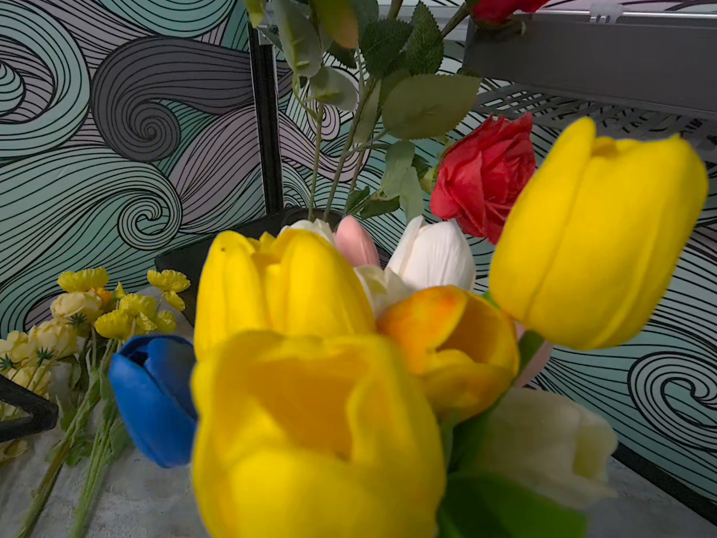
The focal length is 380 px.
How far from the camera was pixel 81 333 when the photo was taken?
44.4 centimetres

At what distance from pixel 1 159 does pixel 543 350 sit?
2.098ft

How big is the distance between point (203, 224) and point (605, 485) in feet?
2.348

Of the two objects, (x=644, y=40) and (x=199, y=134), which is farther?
(x=199, y=134)

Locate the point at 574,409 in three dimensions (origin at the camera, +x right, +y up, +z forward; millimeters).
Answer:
(55, -34, 103)

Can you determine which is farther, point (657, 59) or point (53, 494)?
point (53, 494)

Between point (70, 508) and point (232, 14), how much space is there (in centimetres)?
66.4

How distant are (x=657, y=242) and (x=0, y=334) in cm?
75.0

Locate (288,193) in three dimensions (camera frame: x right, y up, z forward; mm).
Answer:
(-149, 148, 776)

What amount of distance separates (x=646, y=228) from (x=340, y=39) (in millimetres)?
125

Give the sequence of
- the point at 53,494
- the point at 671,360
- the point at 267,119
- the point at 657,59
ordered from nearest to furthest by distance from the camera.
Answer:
the point at 657,59
the point at 53,494
the point at 671,360
the point at 267,119

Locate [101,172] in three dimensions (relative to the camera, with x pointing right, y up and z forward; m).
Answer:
(-0.394, 0.138, 0.542)

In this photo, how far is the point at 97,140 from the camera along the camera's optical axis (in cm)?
52.2

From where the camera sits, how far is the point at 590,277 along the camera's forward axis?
0.079m

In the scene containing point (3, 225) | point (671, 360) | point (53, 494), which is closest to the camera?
point (53, 494)

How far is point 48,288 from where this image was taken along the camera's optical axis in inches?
21.51

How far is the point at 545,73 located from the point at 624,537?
0.405 metres

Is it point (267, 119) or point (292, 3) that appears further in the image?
point (267, 119)

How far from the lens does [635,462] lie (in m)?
0.469

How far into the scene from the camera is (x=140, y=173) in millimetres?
584

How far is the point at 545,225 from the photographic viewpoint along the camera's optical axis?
0.270ft

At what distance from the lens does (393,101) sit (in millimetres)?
244

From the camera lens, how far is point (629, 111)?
0.241 meters
